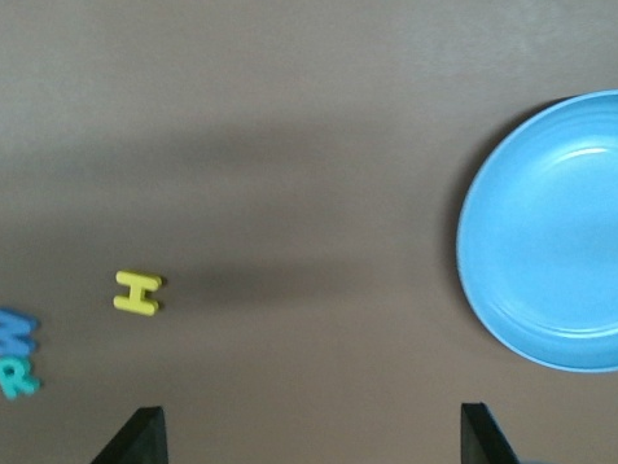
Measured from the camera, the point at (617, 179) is 33.0 centimetres away.
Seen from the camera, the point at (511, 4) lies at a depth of 31.3 centimetres.
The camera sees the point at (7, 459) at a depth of 44.8 centimetres.
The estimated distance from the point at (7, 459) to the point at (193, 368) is 19.2 centimetres.
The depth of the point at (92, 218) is 38.2 centimetres.
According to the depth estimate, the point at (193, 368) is 40.7 centimetres from the camera.
